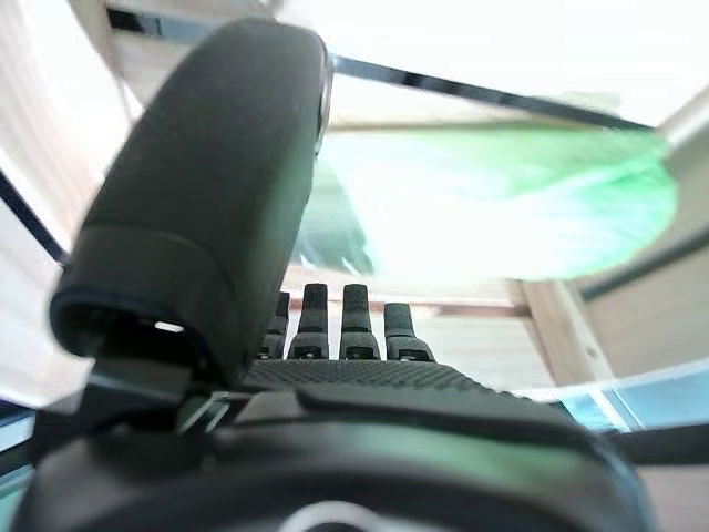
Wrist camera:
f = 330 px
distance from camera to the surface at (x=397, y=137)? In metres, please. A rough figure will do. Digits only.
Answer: 0.17
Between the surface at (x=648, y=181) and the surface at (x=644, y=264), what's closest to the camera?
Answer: surface at (x=648, y=181)
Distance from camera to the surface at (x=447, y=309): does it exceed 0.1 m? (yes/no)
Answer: Yes
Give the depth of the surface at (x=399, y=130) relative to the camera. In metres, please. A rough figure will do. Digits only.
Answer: 0.18
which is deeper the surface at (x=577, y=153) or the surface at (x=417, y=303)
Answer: surface at (x=417, y=303)
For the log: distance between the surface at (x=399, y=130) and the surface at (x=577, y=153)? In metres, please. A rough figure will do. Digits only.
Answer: 0.09
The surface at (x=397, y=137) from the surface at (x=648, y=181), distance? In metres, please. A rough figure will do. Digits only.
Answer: 0.13
